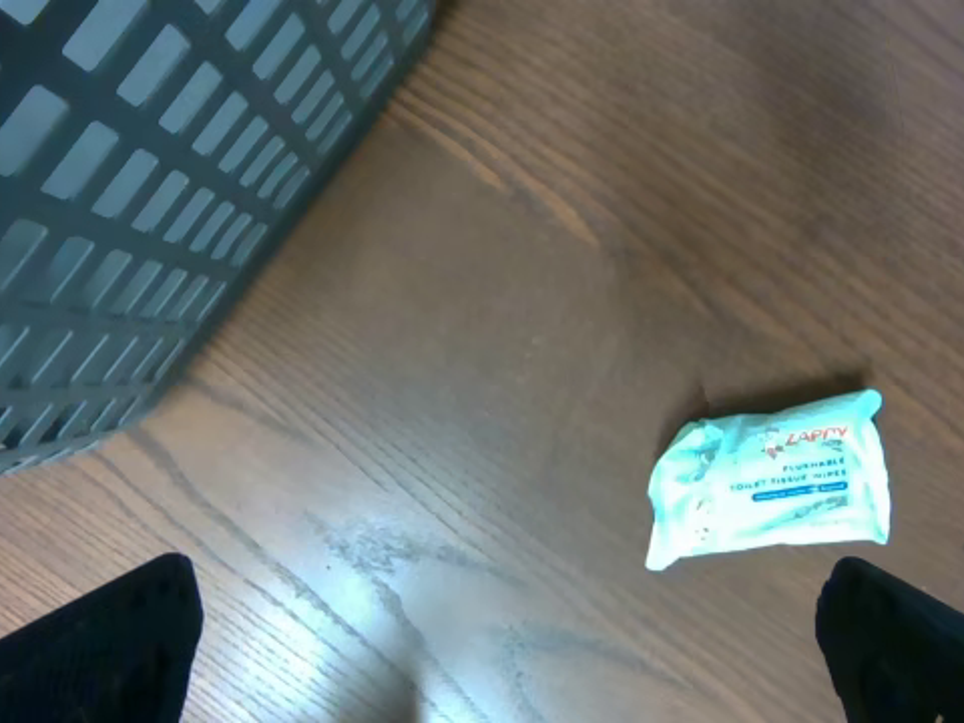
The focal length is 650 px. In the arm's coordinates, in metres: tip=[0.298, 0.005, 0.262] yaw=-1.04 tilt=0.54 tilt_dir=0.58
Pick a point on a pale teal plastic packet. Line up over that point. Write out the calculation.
Pale teal plastic packet: at (766, 478)
Where the gripper would land: (516, 464)
Offset right in the image ~ 0.131 m
Offset up in the image ~ -0.005 m
Image right, in the arm's axes = (cos(yaw), sin(yaw)) = (cos(-1.04), sin(-1.04)) = (0.506, -0.862)
Image up, in the arm's axes = (-sin(yaw), cos(yaw)) = (0.862, 0.506)
Move = offset right * image right + offset up * image up = 0.131 * (0.506, -0.862) + (-0.005) * (0.862, 0.506) = (0.062, -0.115) m
New position = tip + move = (0.298, 0.005) + (0.062, -0.115) = (0.360, -0.110) m
Distance to move = sqrt(0.062**2 + (-0.115)**2) = 0.131 m
Lined up before the move (within 0.02 m)? 0.131 >= 0.02, so no
